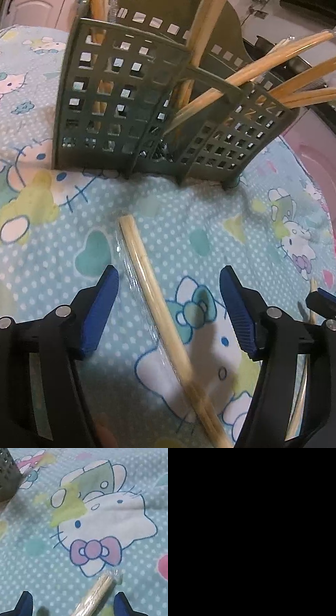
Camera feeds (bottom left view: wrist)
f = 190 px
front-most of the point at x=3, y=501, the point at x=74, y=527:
The point at x=74, y=527.
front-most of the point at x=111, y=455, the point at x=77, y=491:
The point at x=77, y=491.
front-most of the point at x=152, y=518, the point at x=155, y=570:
The point at x=155, y=570.
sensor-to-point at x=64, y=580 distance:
137 mm.
